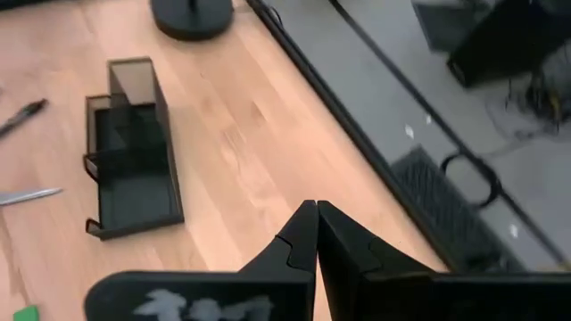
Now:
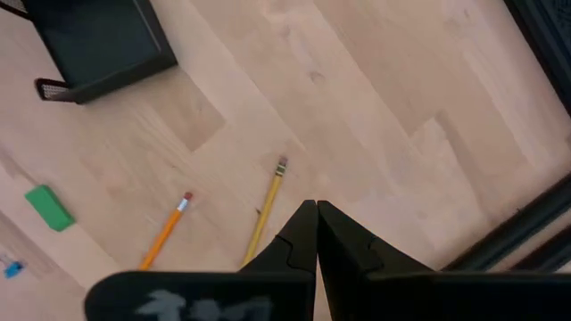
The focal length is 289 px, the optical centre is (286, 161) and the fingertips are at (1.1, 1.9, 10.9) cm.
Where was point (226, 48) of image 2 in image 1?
[220, 218]
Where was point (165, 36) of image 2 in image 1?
[181, 204]
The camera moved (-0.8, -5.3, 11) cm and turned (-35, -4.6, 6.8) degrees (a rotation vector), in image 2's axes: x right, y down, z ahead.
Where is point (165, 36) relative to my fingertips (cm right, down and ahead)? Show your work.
Same point in image 1: (181, 204)
Lens distortion: small
With the camera's turn undone = (181, 204) rotated by (35, 4.6, -6.8) degrees = (194, 31)
Parallax in x = 194 - 165 = 29 px
Pixels from centre = 194 - 286 = -92 px
Depth = (focal length · move right - pixels from centre · move ahead) / parallax = (289 · (-0.8) - (-92) · 11) / 29 = (-231.2 - (-1012)) / 29 = 780.8 / 29 = 26.9 cm
Right of the camera ≈ -11.4 cm
Down from the camera ≈ -11.8 cm
Offset = (right, down, depth) - fingertips = (-11.4, -11.8, 26.9) - (1.1, 1.9, 10.9) = (-12.5, -13.7, 16.0) cm
Between the fingers? no
